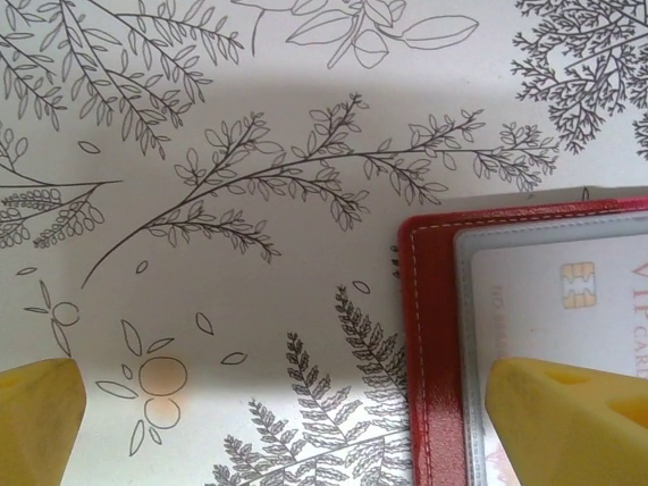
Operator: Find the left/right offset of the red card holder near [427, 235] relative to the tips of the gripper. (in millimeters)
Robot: right 33 millimeters
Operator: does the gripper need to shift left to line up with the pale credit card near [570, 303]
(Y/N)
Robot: N
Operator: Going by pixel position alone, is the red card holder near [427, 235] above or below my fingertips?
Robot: above
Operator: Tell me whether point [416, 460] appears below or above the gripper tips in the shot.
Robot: below
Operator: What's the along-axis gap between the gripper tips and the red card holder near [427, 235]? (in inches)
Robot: 1.3 inches
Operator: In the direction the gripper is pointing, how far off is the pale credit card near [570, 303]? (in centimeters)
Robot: 2.5 centimeters
